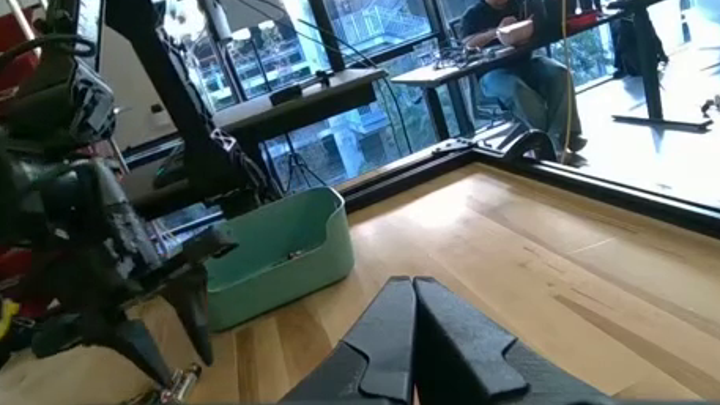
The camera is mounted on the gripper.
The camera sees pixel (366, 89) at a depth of 1.18 meters.
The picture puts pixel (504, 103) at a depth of 2.76 meters.
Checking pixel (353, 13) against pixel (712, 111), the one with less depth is pixel (712, 111).
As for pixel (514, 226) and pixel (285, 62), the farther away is pixel (285, 62).
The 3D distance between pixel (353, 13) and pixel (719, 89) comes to 2.47 meters.
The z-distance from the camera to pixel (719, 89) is 3.31 meters.
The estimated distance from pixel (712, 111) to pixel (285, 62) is 2.52 meters.
